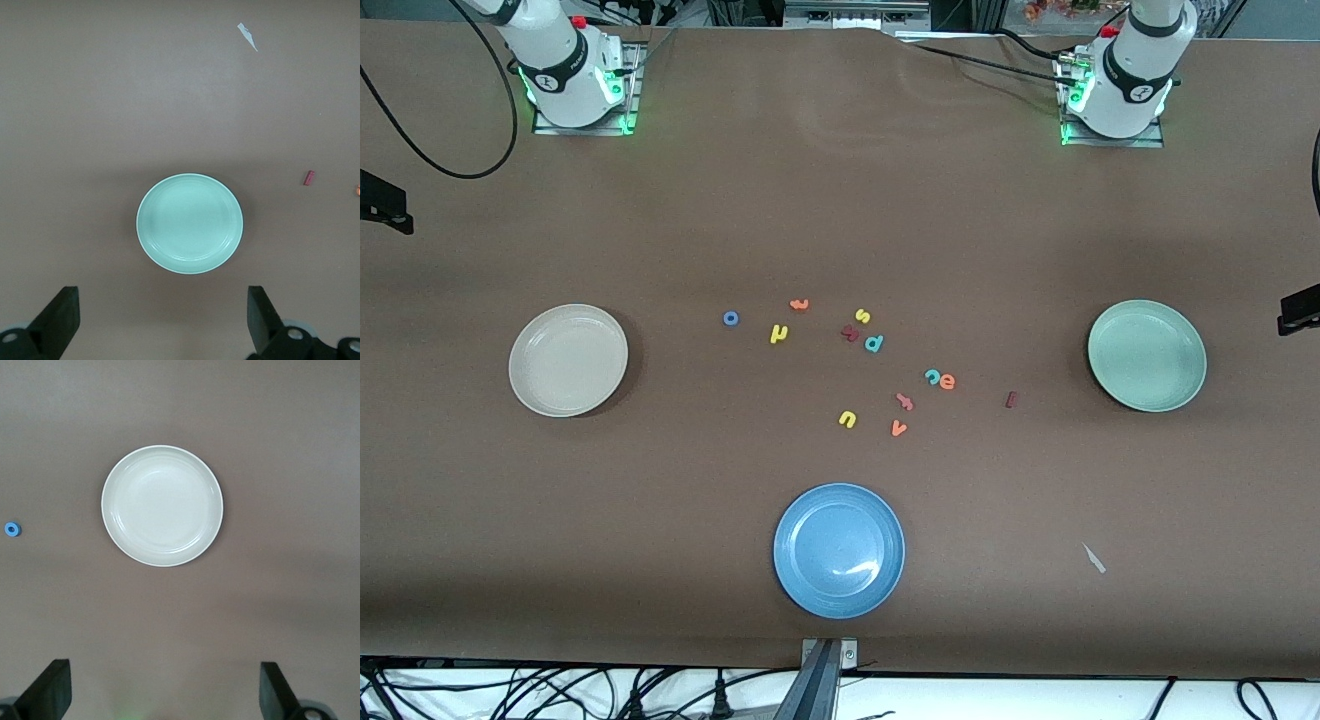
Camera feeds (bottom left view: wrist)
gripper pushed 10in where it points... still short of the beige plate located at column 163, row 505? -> yes
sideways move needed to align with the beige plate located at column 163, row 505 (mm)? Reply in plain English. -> In the left-right direction, the beige plate located at column 163, row 505 is displaced from the claw by 29mm to the left.
